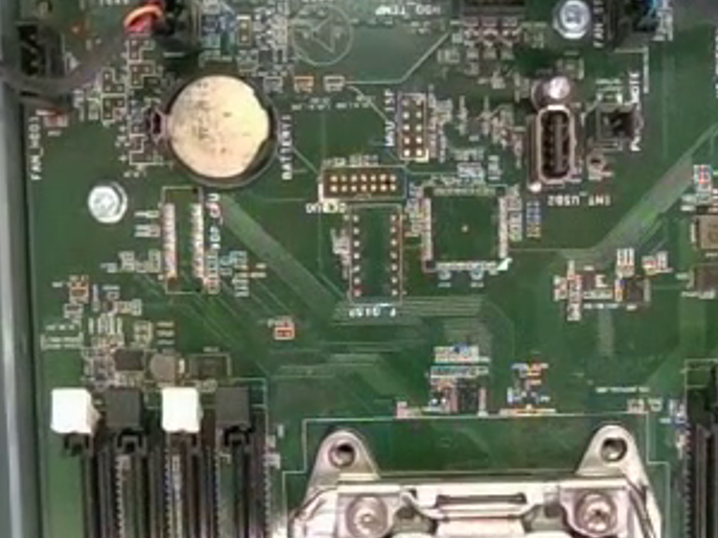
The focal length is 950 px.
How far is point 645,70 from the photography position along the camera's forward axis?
0.630 feet

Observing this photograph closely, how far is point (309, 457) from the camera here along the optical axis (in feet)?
0.64

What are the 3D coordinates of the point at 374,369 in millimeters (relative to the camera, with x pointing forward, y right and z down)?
(194, 3, 21)

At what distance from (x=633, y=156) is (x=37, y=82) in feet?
0.38

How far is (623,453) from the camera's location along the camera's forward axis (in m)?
0.19

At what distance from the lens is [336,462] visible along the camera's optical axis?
195mm

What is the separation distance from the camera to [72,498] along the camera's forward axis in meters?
0.20

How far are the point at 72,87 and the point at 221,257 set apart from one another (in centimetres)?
4.2

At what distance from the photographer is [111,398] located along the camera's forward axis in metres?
0.18

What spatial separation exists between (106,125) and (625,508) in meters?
0.13

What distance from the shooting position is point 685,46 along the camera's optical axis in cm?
19.2

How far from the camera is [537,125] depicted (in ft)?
0.59

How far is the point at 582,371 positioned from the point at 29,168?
11.9 cm

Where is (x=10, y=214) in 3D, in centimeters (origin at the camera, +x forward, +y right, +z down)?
(19.4, -6.9, -1.1)

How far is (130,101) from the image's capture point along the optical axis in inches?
7.74

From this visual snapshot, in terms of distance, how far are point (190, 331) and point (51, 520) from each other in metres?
0.05

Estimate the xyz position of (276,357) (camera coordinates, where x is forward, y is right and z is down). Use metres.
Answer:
(0.195, -0.017, 0.018)
